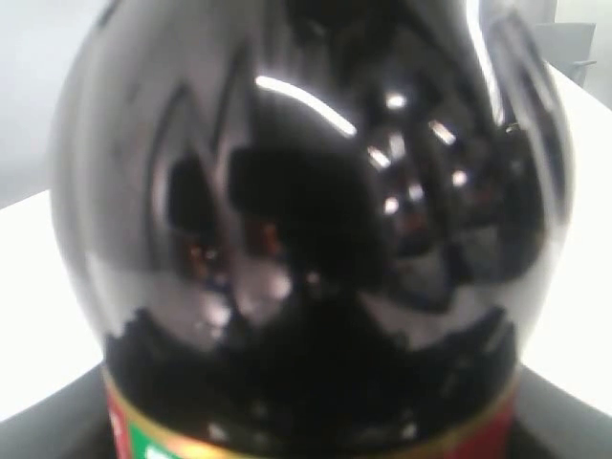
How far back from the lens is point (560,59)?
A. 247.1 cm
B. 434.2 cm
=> A
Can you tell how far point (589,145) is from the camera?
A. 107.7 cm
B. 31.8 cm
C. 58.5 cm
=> C
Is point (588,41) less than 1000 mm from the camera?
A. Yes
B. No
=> B
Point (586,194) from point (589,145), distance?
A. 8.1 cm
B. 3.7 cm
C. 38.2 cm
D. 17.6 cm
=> D
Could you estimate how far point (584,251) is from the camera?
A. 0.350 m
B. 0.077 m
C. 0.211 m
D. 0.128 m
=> A
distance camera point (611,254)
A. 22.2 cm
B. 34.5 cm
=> B
